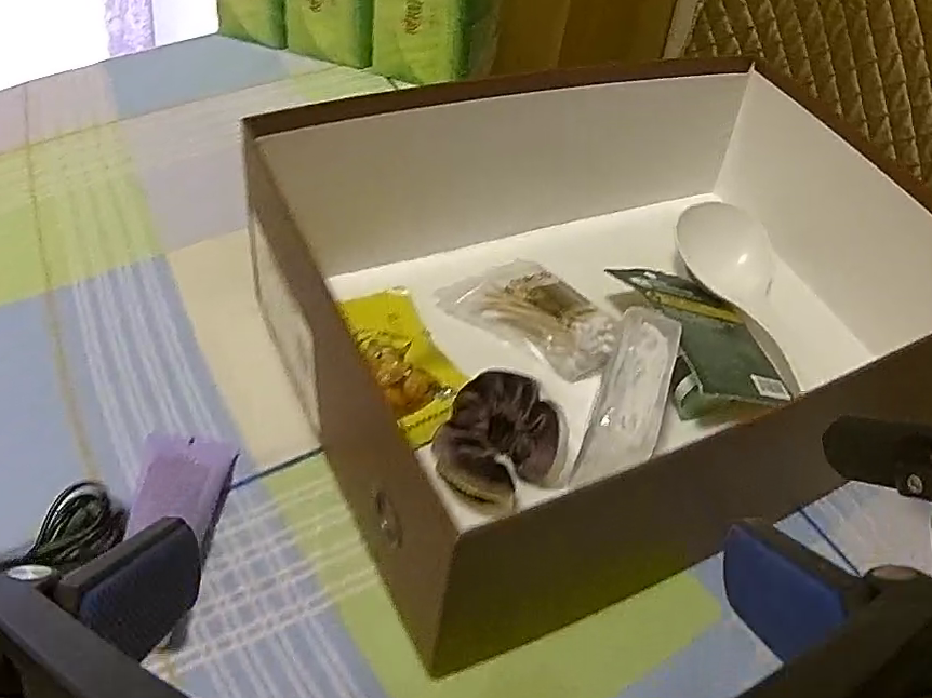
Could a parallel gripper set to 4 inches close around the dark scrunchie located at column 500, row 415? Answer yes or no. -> Yes.
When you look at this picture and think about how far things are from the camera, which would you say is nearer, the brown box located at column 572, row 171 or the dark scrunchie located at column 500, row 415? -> dark scrunchie
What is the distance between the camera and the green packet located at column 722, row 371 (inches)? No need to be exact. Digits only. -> 16
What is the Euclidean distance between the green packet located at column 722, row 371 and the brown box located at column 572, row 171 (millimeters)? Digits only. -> 165
